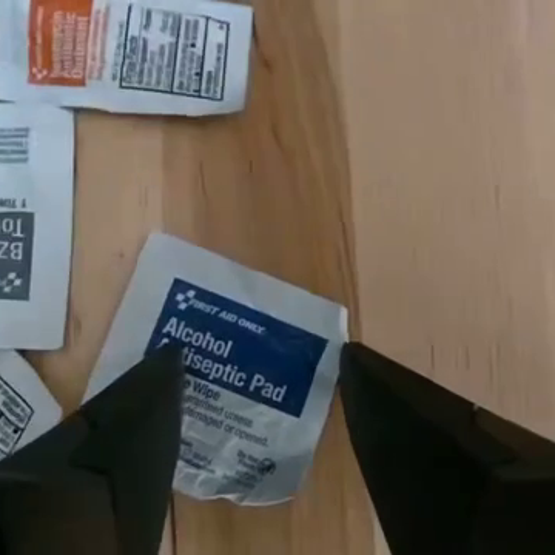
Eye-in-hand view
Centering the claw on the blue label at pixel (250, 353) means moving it 3 mm to the left and 0 mm up.
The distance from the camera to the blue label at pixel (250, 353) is 111 mm.
